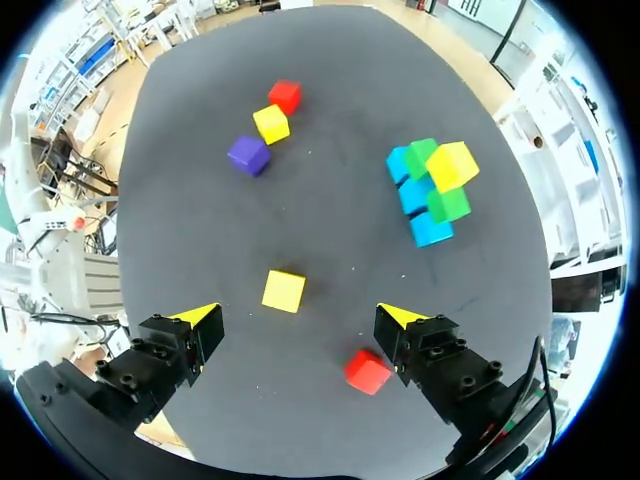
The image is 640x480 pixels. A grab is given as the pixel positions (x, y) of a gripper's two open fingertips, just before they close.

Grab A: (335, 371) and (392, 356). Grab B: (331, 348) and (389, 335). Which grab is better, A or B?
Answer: A

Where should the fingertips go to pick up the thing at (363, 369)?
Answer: [[335, 391], [396, 342]]

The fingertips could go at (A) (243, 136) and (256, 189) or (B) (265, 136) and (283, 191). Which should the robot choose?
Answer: A

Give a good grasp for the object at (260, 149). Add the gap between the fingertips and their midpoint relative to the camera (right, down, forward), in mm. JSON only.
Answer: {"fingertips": [[221, 155], [270, 184]], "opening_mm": 77, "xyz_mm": [-68, -71, 217]}

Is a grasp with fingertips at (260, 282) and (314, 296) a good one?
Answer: Yes

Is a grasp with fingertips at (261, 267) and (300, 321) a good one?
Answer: Yes

